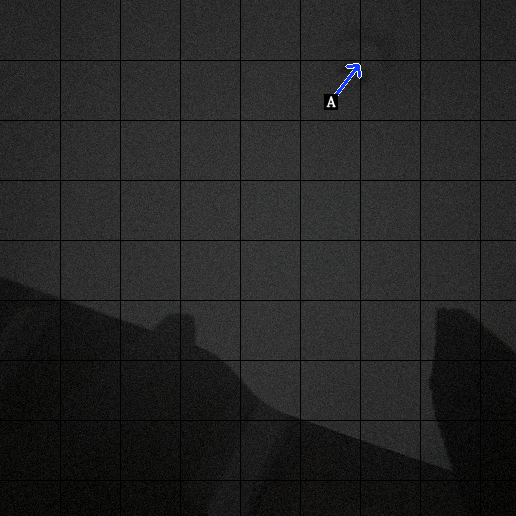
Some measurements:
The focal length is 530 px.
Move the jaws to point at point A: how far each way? right: 2.3 centimetres, up: 4.5 centimetres
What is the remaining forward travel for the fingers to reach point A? 15.5 centimetres
